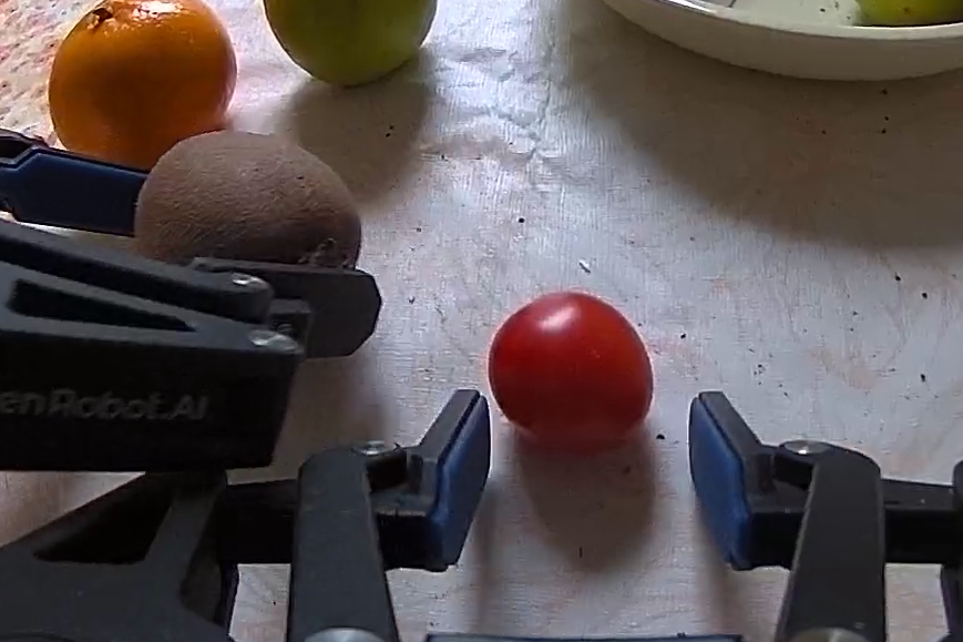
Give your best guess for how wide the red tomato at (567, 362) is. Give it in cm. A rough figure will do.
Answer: 3 centimetres
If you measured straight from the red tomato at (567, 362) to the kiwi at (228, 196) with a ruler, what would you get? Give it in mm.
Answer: 83 millimetres
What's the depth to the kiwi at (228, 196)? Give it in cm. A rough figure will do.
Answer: 16 centimetres
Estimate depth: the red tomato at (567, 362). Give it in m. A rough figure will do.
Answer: 0.13 metres
